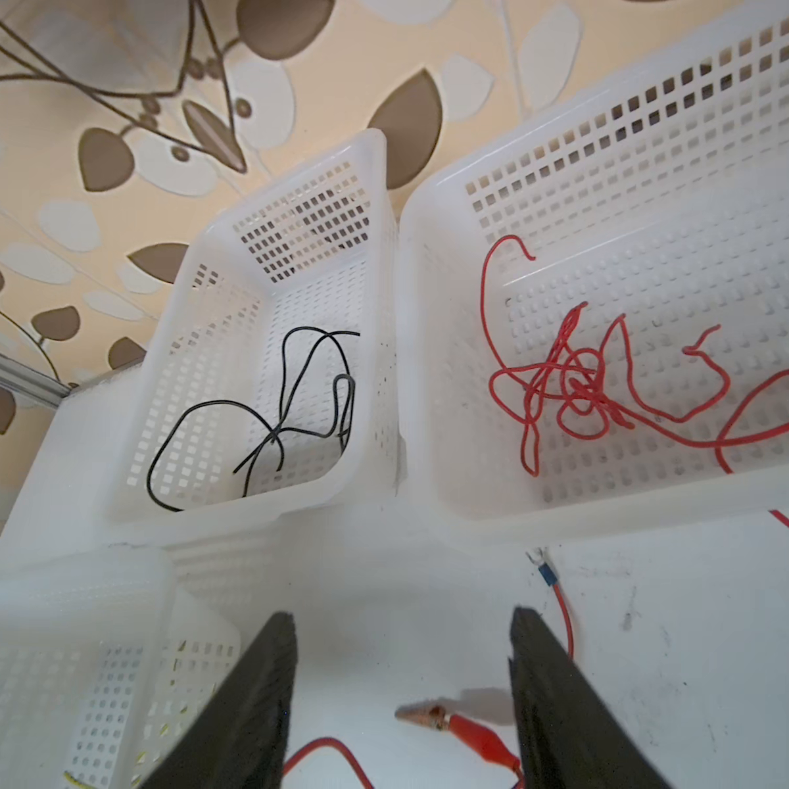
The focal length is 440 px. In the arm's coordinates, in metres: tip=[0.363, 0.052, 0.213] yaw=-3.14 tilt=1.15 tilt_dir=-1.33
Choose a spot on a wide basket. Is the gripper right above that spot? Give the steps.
Wide basket: at (774, 187)
Going straight down, the gripper lands at: (572, 684)
Error right in the image ≈ 0.199 m
Error up in the image ≈ 0.264 m
Image right, in the arm's axes = (cos(yaw), sin(yaw)) = (cos(-3.14), sin(-3.14)) = (-1.000, -0.002)
Image up, in the arm's axes = (-sin(yaw), cos(yaw)) = (0.002, -1.000)
Move = error right * image right + error up * image up = 0.199 * (-1.000, -0.002) + 0.264 * (0.002, -1.000) = (-0.198, -0.264) m
Goal = tip + move = (0.363, 0.052) + (-0.198, -0.264) = (0.165, -0.212) m
Length of the move = sqrt((-0.198)^2 + (-0.264)^2) = 0.330 m
Lined up (within 0.02 m)? 0.330 >= 0.02, so no
